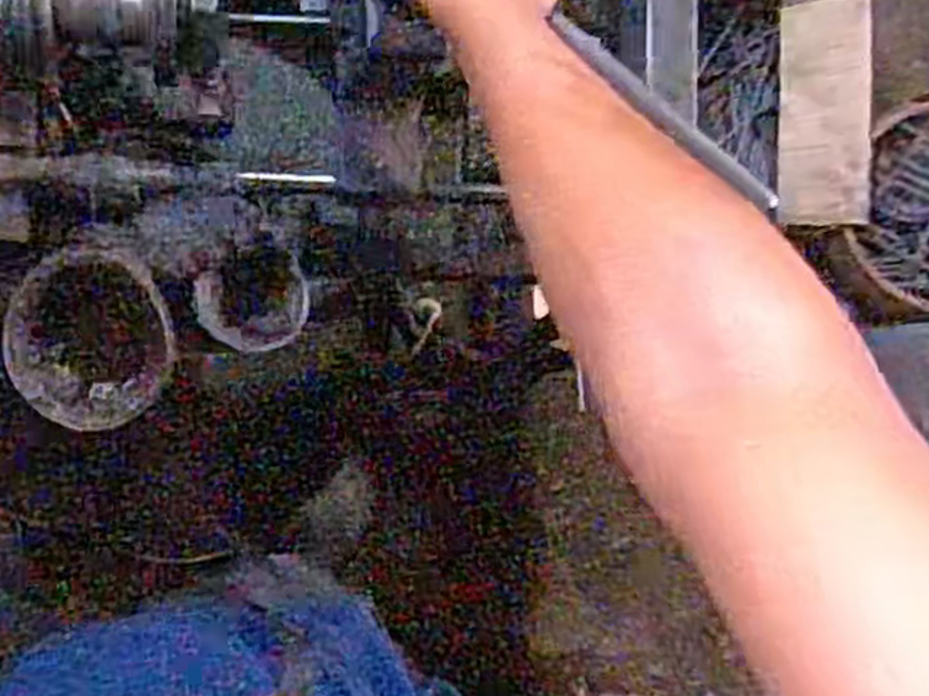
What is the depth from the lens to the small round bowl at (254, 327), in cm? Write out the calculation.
Edges: (192, 301), (311, 301)
Physical size across the view ~ 8.4 cm
Size in the image = 311 - 192 = 119 px
Focal length ~ 980 px
Distance = focal length * physical size / size in the image = 980 * 8.4 / 119 = 69.2 cm
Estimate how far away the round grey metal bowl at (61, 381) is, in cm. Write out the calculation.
Edges: (89, 246), (89, 432)
Physical size across the view ~ 13.0 cm
Size in the image = 432 - 246 = 186 px
Distance = focal length * physical size / size in the image = 980 * 13.0 / 186 = 68.5 cm
